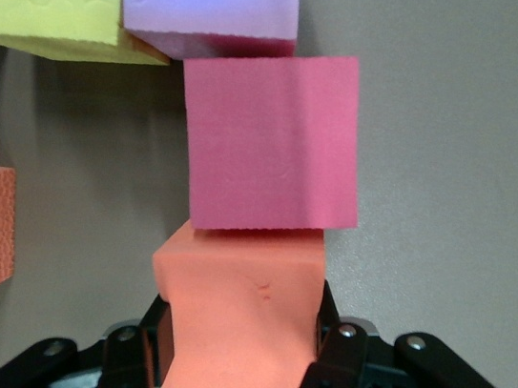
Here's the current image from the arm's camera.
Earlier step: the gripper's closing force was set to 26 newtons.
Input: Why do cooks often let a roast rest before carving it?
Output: Resting helps the meat hold on to its juices when it is cut.
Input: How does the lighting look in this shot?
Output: Dim and soft, with visible shadows
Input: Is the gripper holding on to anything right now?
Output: Its fingers are on either side of an orange block, which it seems to be gripping.
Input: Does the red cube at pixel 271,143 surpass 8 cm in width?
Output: no
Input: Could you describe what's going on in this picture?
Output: Several colourful foam-like blocks sit against a plain grey surface, in shades of yellow-green, purple, pink and orange. Black gripper fingers reach in from the bottom edge, on either side of one of the blocks.
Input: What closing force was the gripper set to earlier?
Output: 26 newtons
